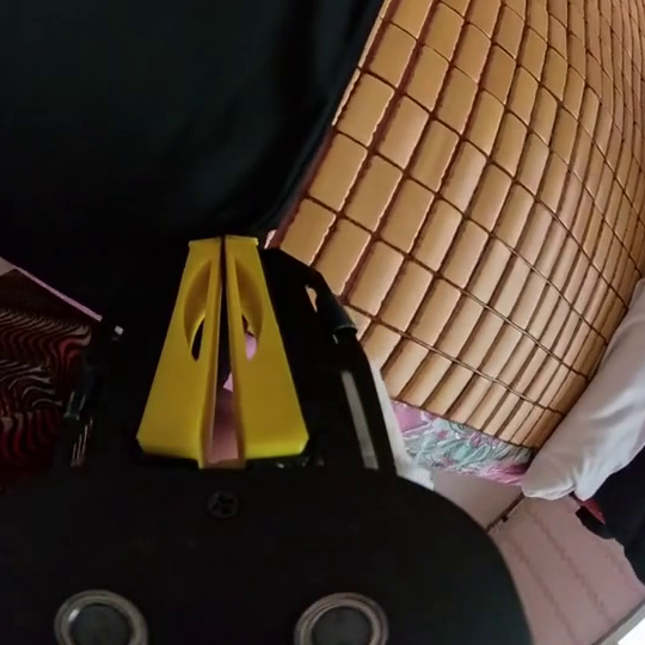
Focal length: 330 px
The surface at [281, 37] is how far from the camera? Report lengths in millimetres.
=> 138 millimetres.
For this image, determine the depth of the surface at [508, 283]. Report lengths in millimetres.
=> 233 millimetres.
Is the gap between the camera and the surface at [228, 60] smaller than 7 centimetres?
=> No.
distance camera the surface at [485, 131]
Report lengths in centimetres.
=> 19.3 centimetres.
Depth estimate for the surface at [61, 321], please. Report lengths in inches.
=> 14.1 inches.
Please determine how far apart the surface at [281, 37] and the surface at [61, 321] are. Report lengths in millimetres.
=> 432 millimetres.
